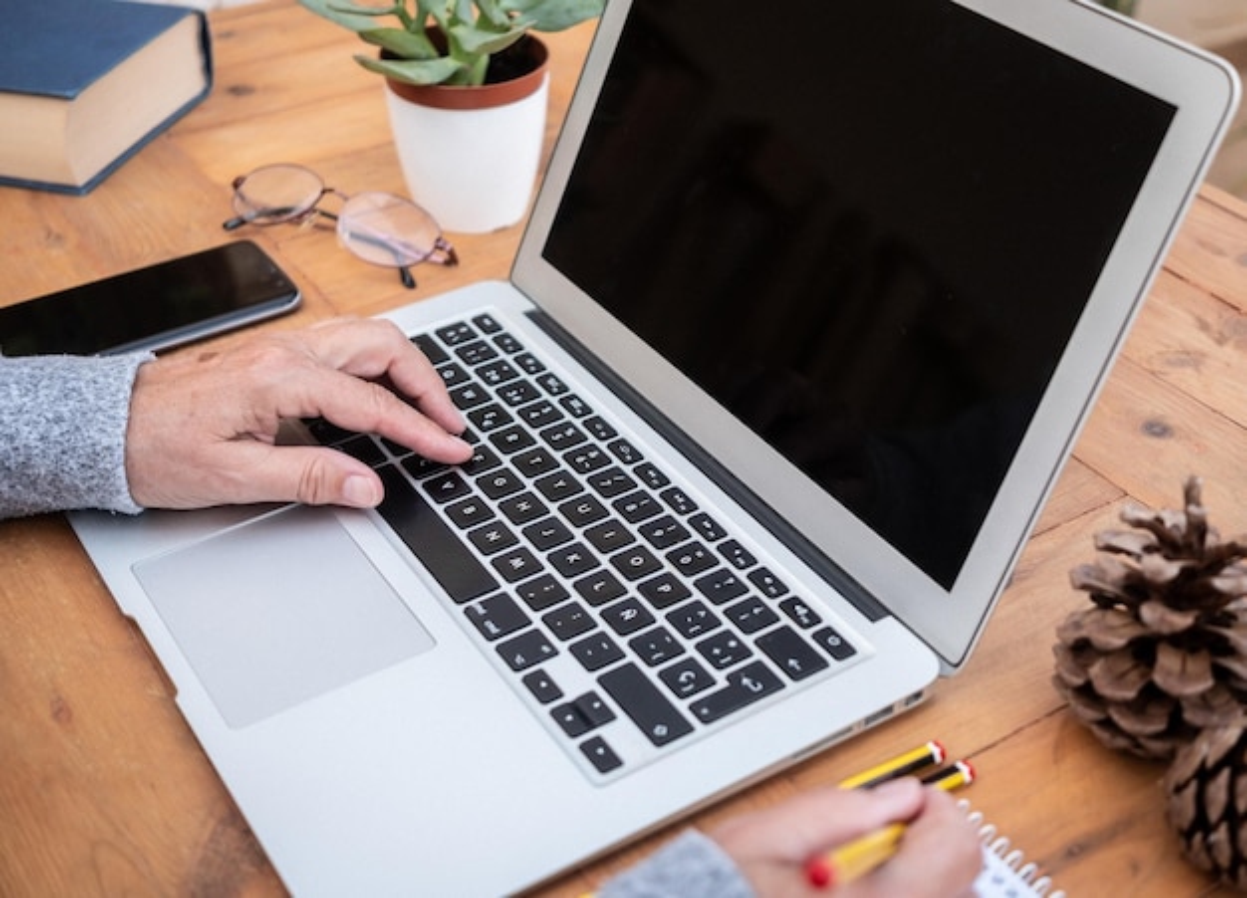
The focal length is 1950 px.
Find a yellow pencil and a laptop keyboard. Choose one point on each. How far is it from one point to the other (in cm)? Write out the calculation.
Yellow pencil: pixel (897, 765), depth ~ 76.3 cm
Laptop keyboard: pixel (588, 562), depth ~ 82.7 cm
Offset in the image plane ~ 14.4 cm
Depth offset = 82.7 - 76.3 = 6.4 cm
Straight-line distance = sqrt(offset in the image plane**2 + depth offset**2) = sqrt(14.4**2 + 6.4**2) = 15.8 cm
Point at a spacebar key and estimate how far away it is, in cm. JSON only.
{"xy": [431, 538], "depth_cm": 84.7}
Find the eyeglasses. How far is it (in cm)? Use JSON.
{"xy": [355, 218], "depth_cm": 106.9}
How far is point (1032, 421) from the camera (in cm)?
76.3
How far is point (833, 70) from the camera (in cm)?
84.4
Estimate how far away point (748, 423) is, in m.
0.869
